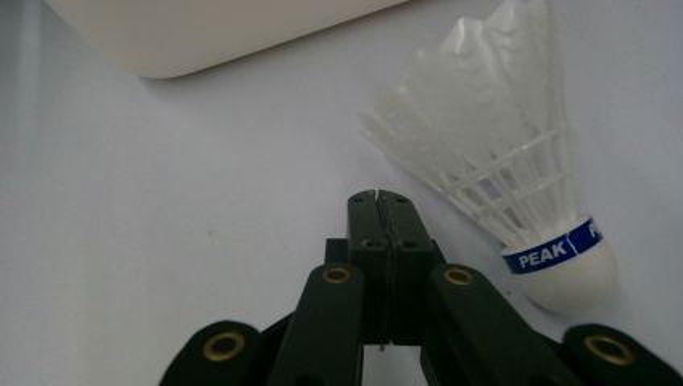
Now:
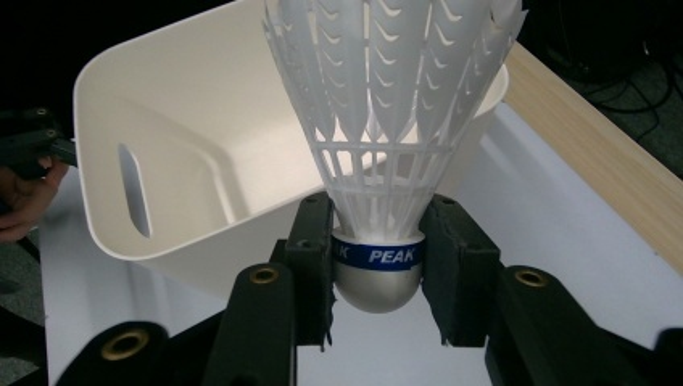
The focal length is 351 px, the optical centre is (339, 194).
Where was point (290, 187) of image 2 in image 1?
out of view
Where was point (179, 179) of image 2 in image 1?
out of view
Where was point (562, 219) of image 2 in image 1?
out of view
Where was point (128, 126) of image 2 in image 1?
out of view
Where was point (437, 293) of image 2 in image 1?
on the gripper
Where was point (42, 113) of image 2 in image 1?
moved
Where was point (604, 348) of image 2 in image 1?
on the gripper
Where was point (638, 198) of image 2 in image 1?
out of view
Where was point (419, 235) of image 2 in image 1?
on the gripper
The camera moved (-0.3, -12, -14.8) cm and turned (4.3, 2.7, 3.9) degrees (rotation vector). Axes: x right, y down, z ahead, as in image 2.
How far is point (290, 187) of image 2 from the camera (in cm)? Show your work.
Same point in image 1: out of view, so can't triangulate
Depth ≈ 35.0 cm
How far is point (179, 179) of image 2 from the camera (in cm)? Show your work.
Same point in image 1: out of view, so can't triangulate
Depth ≈ 31.6 cm
